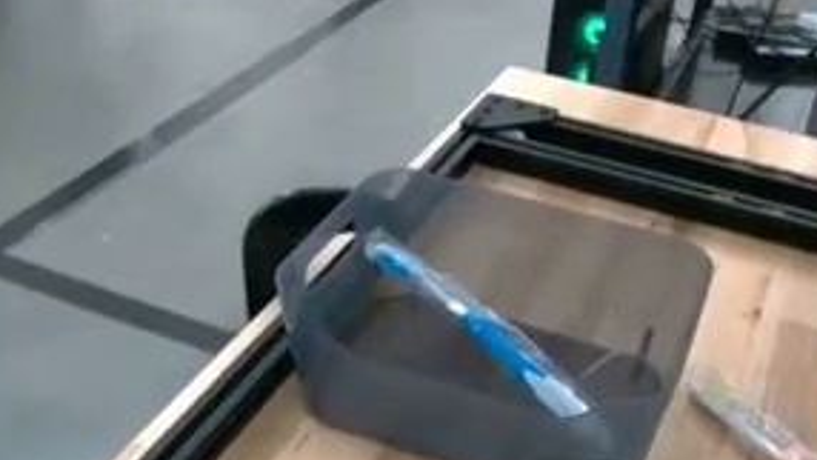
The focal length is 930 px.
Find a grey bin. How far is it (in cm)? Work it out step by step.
Location: (595, 281)
Opposite edges: (291, 257), (673, 385)
Apparent span = √((673 - 291)² + (385 - 257)²) = 403 px
Physical span ≈ 21.5 cm
Depth = focal length · physical span / apparent span = 930 · 21.5 / 403 = 49.6 cm
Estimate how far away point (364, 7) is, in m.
3.396
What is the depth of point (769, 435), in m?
0.493
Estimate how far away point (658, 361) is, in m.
0.520
